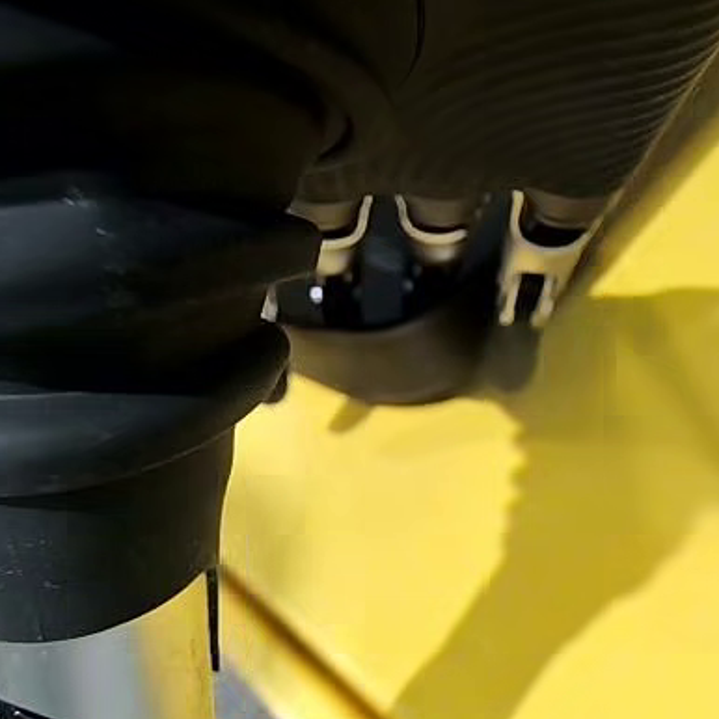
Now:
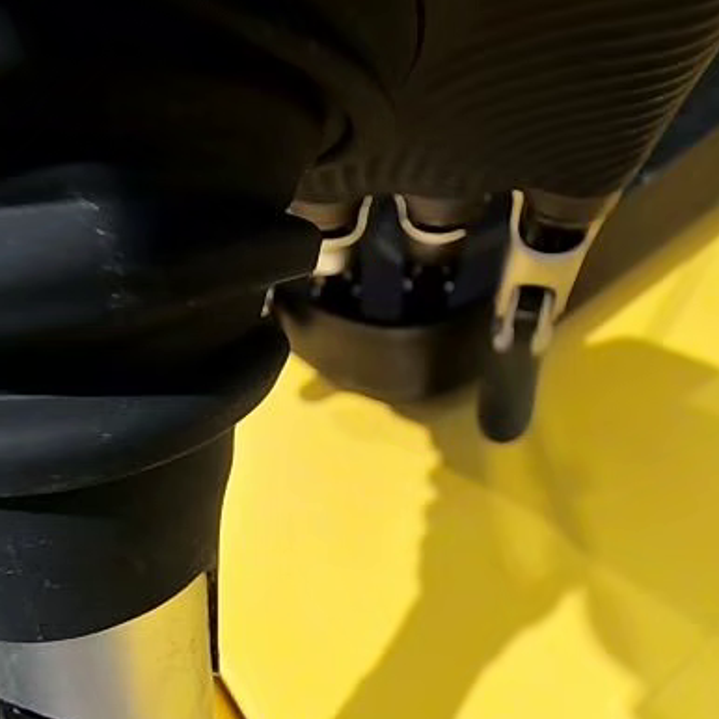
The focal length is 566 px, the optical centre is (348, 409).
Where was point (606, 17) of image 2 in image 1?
on the gripper
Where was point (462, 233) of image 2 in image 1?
on the gripper
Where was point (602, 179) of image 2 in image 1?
on the gripper
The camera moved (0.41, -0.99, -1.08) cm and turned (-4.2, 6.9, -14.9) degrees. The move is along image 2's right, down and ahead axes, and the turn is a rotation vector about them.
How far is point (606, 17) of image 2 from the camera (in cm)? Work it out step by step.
Match in image 1: it moves with the camera, so can't triangulate
Depth ≈ 5.6 cm
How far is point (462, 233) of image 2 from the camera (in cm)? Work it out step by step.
Match in image 1: it moves with the camera, so can't triangulate
Depth ≈ 12.9 cm
